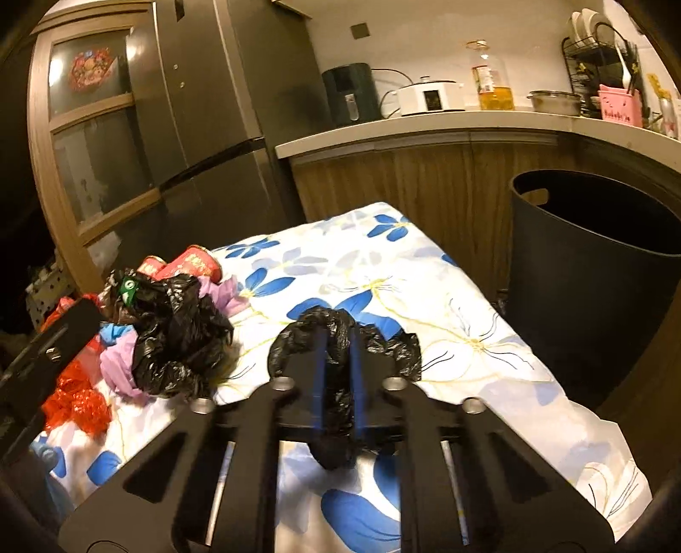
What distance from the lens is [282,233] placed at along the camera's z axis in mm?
461

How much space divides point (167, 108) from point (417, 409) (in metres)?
1.209

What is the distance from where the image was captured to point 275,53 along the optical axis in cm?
74.5

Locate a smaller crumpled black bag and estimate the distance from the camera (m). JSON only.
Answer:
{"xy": [341, 336], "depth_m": 0.116}

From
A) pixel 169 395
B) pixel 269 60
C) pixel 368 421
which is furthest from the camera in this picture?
pixel 269 60

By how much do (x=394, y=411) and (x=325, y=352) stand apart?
41 millimetres

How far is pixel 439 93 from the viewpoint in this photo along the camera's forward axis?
715 millimetres

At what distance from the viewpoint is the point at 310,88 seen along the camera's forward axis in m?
0.996

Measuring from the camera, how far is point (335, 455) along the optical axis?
98mm

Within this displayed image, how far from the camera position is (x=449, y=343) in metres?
0.164

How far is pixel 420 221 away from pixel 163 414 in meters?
0.812

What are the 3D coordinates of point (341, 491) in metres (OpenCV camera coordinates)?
(0.002, 0.108, 0.092)

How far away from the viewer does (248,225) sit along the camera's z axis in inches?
35.74

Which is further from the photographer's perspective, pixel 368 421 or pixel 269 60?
pixel 269 60

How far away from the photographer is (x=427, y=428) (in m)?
0.057

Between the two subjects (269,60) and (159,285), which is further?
(269,60)

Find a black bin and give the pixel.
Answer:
[596,251]

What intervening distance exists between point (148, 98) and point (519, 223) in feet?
4.488

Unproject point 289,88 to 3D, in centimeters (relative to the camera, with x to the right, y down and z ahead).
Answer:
(-19.7, -74.9, 85.9)
